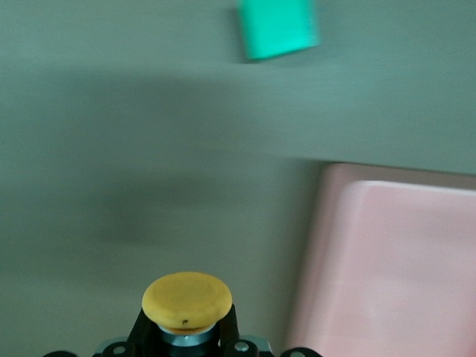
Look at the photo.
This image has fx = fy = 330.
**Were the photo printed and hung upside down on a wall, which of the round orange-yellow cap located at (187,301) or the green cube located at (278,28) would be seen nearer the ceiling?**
the round orange-yellow cap

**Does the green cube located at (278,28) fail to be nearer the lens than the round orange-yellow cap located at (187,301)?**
yes

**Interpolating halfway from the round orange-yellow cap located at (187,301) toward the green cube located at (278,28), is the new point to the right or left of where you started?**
right

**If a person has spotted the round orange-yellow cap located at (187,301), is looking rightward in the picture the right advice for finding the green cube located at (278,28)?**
yes

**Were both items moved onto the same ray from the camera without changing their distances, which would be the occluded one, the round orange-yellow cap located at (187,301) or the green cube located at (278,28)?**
the green cube

